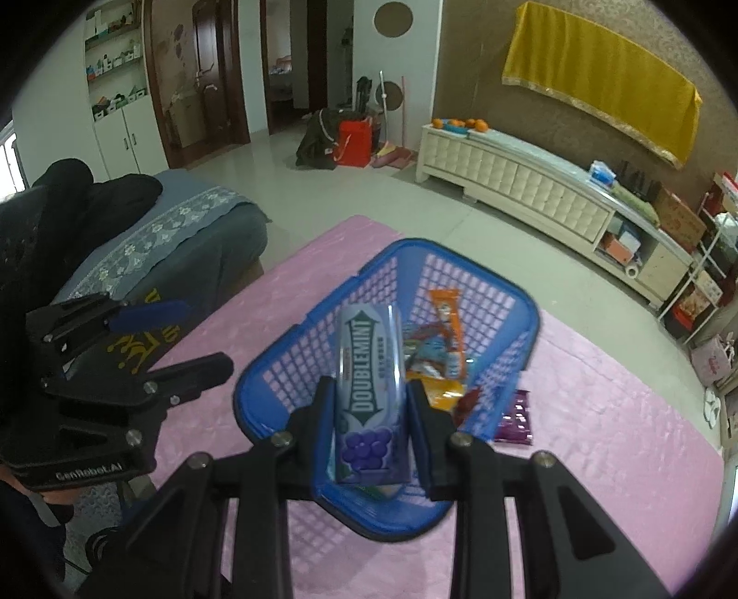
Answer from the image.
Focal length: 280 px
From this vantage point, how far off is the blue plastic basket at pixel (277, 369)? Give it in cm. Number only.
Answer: 21.9
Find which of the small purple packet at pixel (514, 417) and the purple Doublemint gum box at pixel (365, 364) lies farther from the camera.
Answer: small purple packet
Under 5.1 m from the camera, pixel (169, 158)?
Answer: yes
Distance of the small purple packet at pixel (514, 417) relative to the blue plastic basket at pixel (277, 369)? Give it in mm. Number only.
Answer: 272
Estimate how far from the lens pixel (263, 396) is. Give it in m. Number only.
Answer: 0.210
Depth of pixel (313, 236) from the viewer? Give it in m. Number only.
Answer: 1.230
